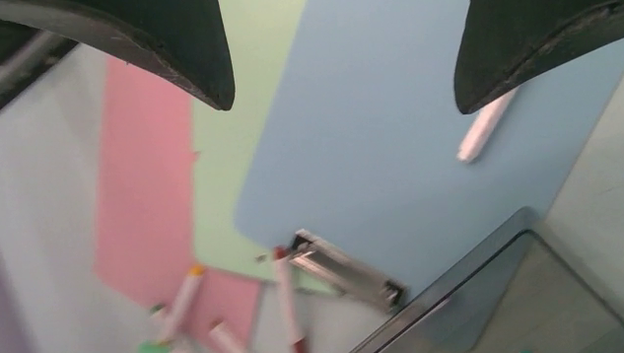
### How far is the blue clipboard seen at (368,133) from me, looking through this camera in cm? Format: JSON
{"answer_cm": 31.6}

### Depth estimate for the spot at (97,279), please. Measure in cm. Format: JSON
{"answer_cm": 52.1}

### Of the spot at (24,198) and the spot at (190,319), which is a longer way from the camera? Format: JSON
{"answer": "spot at (24,198)"}

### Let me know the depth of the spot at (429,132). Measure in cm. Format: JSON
{"answer_cm": 29.5}

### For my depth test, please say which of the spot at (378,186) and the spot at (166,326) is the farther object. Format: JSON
{"answer": "spot at (166,326)"}

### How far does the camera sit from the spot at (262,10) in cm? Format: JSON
{"answer_cm": 33.7}

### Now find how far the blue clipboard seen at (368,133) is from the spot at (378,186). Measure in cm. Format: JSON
{"answer_cm": 4.1}

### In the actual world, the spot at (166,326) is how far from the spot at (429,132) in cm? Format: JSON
{"answer_cm": 32.9}

